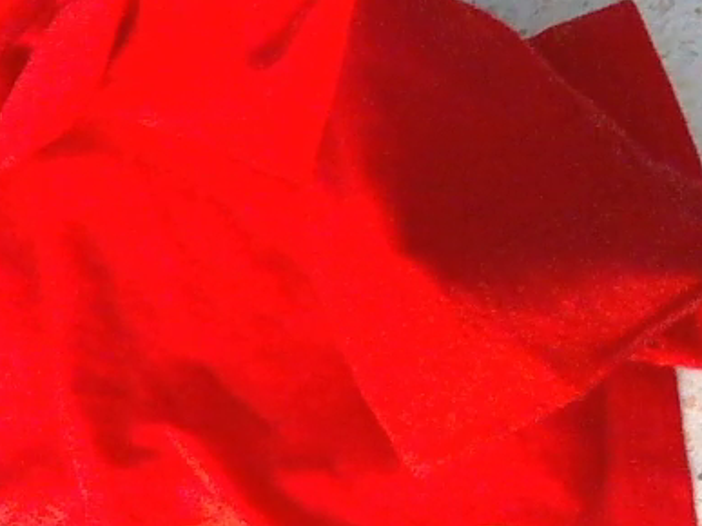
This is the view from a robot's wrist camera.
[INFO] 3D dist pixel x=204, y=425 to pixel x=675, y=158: 13.2 centimetres
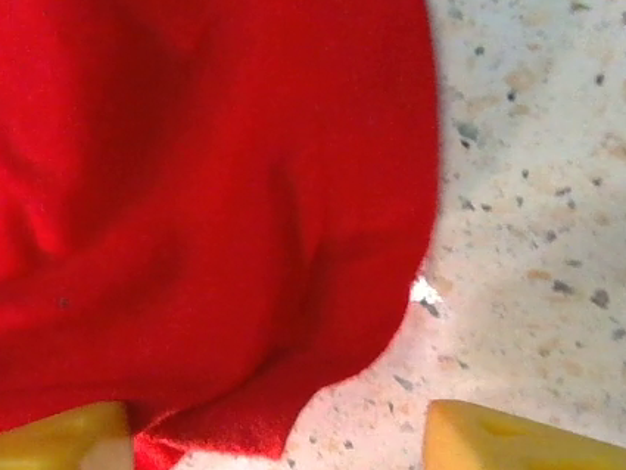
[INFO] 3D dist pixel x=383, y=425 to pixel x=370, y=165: 5.4 centimetres
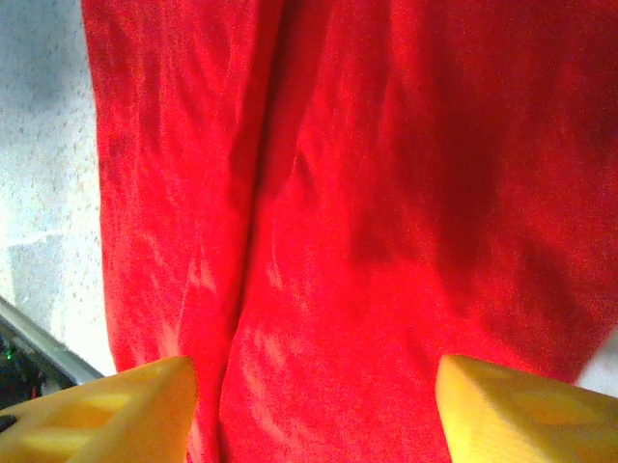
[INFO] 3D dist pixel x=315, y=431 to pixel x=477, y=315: 9.1 centimetres
